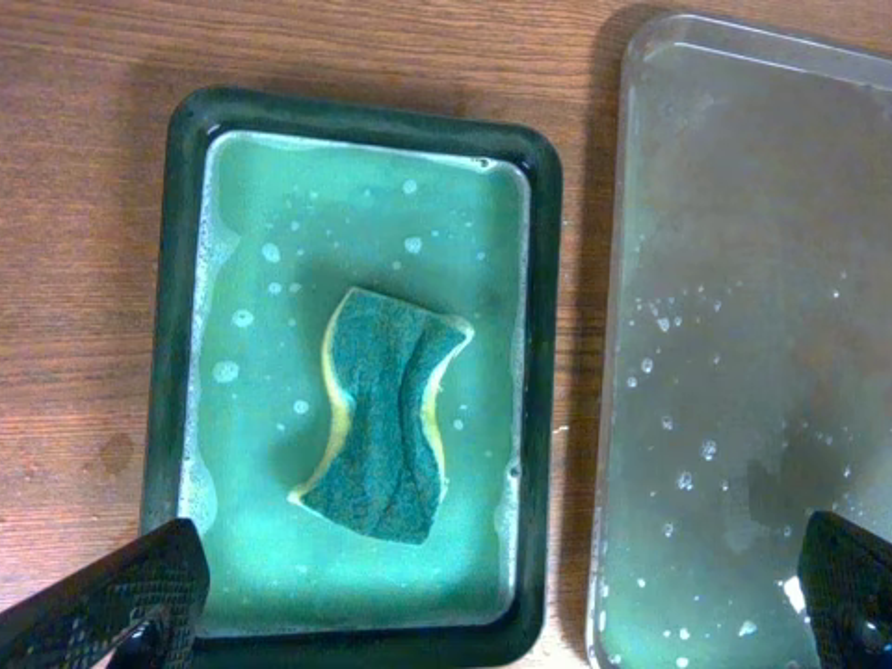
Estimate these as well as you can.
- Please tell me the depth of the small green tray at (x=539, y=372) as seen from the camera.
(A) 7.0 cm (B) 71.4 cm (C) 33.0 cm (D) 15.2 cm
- C
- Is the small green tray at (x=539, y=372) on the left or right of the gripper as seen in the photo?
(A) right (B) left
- A
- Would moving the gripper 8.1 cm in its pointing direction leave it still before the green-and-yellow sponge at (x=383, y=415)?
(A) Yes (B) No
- A
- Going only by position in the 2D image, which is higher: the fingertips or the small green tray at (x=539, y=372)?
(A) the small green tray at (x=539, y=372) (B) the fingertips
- A
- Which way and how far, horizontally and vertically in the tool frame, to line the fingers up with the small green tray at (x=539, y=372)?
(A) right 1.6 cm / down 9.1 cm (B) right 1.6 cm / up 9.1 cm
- A
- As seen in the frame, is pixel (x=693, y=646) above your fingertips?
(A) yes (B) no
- B
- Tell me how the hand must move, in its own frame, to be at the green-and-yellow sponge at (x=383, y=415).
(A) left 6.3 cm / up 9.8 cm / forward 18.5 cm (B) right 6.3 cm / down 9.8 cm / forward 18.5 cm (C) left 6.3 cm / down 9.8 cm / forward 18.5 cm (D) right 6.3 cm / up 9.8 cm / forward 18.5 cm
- C
